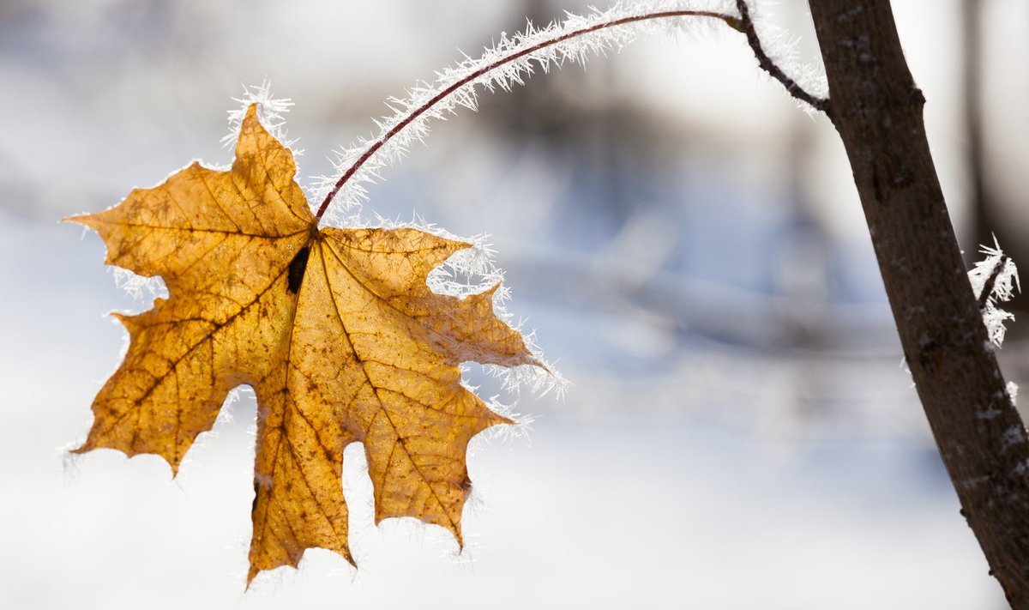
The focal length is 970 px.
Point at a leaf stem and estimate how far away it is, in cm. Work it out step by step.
Pixel: (494, 66)
Opposite edges: (315, 214), (735, 16)
Span in the image = √((735 − 315)² + (214 − 16)²) = 464 px
Actual span ≈ 10.1 cm
Depth = focal length × actual span / span in the image = 970 × 10.1 / 464 = 21.1 cm
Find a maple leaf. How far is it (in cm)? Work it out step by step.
Pixel: (295, 348)
Opposite edges: (118, 204), (468, 488)
Span in the image = √((468 − 118)² + (488 − 204)²) = 451 px
Actual span ≈ 10.2 cm
Depth = focal length × actual span / span in the image = 970 × 10.2 / 451 = 21.9 cm
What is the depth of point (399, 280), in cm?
22.5
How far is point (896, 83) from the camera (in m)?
0.178
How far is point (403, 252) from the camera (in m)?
0.223
